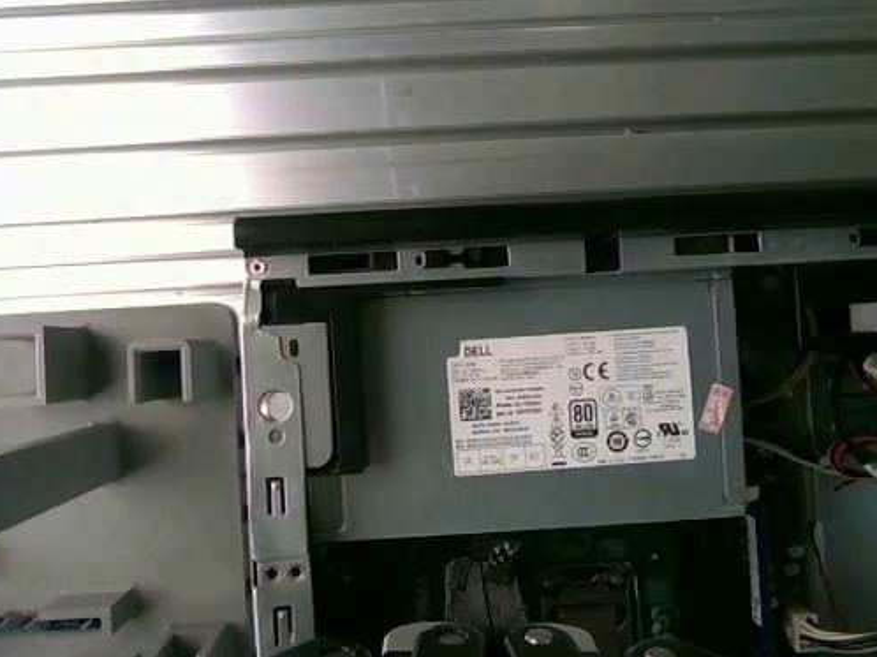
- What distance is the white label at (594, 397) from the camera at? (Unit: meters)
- 0.221 m
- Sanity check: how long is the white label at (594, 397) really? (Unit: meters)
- 0.077 m
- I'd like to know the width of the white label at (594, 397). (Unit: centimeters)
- 4.2 cm
